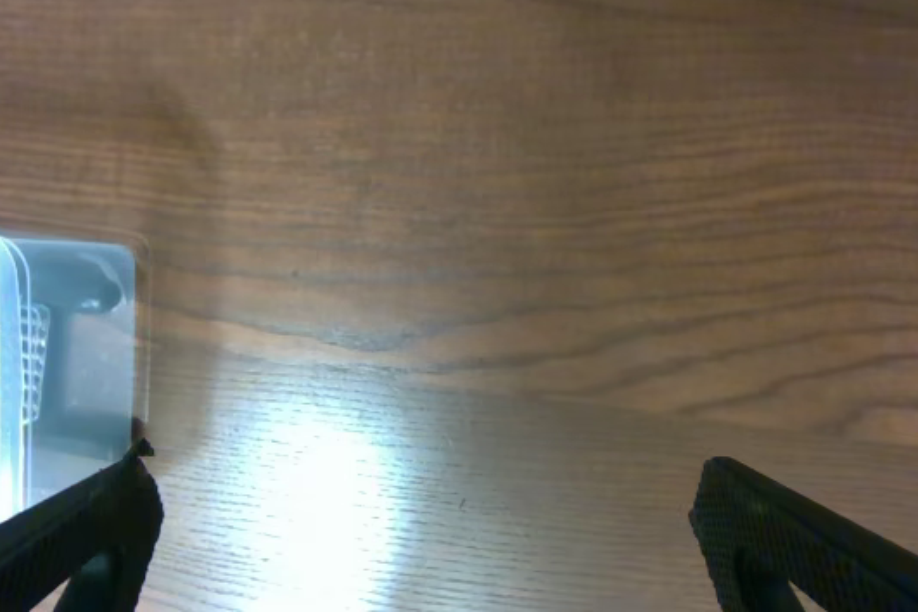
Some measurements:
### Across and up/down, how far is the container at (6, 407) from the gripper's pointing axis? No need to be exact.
It's 17 cm left and 6 cm down.

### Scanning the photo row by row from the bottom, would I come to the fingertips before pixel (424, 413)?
Yes.

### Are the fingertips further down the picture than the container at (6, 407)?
Yes.

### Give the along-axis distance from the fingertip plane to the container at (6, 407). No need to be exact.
I'd say 11 cm.

